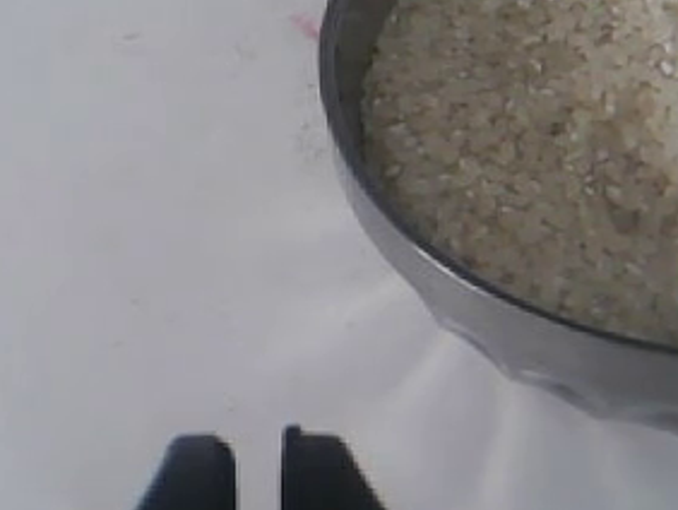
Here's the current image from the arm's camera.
**Depth check: which is nearer the camera, the spot at pixel [525, 208] or the spot at pixel [635, 390]?
a) the spot at pixel [635, 390] b) the spot at pixel [525, 208]**
a)

**How much is the distance from the spot at pixel [635, 390] to the spot at pixel [465, 229]?
a) 67 mm b) 94 mm**
a)

**please estimate depth for the spot at pixel [599, 155]
a) 179 mm b) 548 mm c) 958 mm d) 314 mm**
d)

**Which is farther from the spot the photo was taken from, the spot at pixel [239, 30] or the spot at pixel [465, 229]?
a) the spot at pixel [465, 229] b) the spot at pixel [239, 30]**
b)

**Estimate the distance between the camera and the spot at pixel [633, 275].
a) 140 mm b) 294 mm**
b)

**How far back from the lens is the spot at pixel [18, 241]?
a) 207 mm b) 360 mm**
b)

